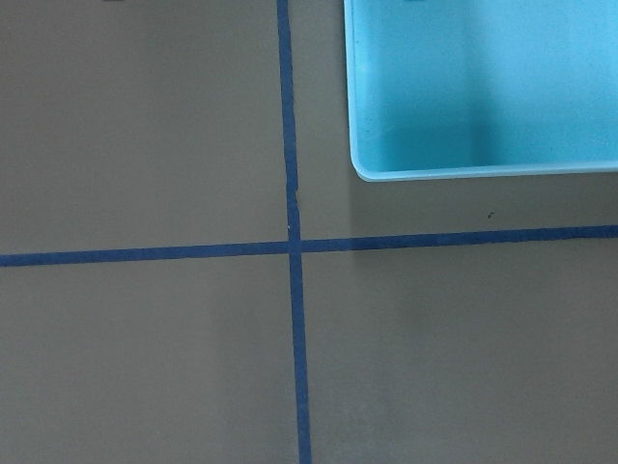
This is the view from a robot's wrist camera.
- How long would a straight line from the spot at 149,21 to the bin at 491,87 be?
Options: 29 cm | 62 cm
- 29 cm
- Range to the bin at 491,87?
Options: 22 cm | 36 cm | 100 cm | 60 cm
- 36 cm
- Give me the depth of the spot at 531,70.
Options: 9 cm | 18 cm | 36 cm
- 36 cm
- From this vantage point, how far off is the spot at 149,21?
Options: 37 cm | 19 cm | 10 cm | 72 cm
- 37 cm
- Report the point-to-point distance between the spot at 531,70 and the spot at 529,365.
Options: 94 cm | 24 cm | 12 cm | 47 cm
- 24 cm
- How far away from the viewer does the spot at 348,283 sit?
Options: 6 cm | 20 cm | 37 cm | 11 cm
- 37 cm
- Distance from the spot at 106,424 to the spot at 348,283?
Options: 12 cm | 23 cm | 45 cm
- 23 cm
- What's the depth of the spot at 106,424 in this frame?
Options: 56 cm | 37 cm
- 37 cm
